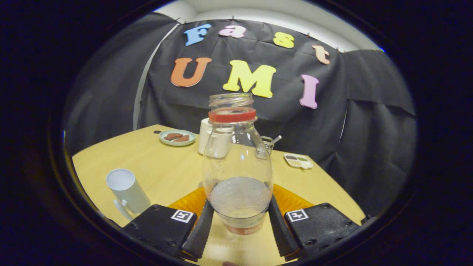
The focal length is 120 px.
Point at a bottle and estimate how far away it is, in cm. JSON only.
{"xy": [237, 170], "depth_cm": 8.1}
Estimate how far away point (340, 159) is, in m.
0.726
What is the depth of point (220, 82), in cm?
76.4
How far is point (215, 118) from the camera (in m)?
0.081
